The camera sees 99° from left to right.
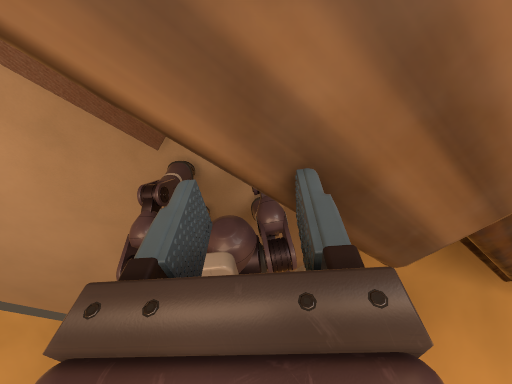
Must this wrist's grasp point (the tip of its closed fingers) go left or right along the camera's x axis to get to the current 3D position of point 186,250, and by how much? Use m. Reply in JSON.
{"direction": "left", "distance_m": 0.028}

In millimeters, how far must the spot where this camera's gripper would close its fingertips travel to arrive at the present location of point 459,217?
142

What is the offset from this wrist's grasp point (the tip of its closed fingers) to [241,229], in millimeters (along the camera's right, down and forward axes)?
(-34, 93, 445)

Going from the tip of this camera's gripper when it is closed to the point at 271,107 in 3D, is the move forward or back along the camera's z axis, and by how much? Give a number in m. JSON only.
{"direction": "back", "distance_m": 0.036}

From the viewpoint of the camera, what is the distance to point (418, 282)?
1020 millimetres

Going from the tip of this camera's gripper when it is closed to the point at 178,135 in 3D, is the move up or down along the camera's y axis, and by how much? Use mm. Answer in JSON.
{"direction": "up", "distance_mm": 31}

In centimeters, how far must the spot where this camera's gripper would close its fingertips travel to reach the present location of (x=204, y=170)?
94.3

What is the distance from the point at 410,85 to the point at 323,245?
0.077m

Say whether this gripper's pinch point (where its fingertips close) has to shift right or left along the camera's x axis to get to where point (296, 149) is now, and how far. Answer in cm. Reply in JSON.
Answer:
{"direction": "right", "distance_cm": 2.4}

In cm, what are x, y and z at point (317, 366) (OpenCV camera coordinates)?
(1.3, 3.8, 4.8)

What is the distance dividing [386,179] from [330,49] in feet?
0.253

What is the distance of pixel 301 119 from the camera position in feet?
0.327

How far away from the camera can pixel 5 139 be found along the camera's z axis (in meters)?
0.895

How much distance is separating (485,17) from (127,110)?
0.467 ft

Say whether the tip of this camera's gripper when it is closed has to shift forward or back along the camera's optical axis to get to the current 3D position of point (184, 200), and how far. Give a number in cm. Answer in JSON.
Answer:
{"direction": "back", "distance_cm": 2.3}

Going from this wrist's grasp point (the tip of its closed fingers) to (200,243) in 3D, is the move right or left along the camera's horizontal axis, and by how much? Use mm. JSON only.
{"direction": "left", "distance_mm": 27}

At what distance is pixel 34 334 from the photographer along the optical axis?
1.823 m

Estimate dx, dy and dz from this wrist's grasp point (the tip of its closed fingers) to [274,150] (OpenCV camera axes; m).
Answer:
(0.013, -0.025, -0.022)

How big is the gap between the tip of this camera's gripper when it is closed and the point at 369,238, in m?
0.094

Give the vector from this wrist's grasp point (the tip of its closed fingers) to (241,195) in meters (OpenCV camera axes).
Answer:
(-0.072, 0.014, 1.015)
